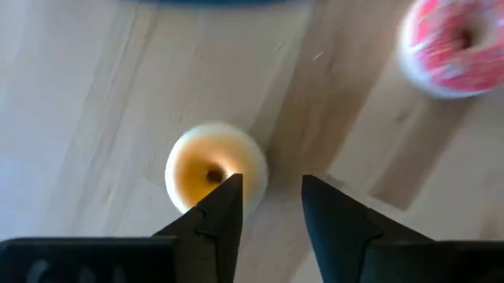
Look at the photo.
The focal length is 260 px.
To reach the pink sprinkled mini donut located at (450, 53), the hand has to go right.
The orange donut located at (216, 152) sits 3.2 centimeters from the gripper's fingertips.
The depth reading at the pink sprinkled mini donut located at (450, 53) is 9.8 centimeters.
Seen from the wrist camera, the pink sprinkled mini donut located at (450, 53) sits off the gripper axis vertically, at 5.5 centimeters up.
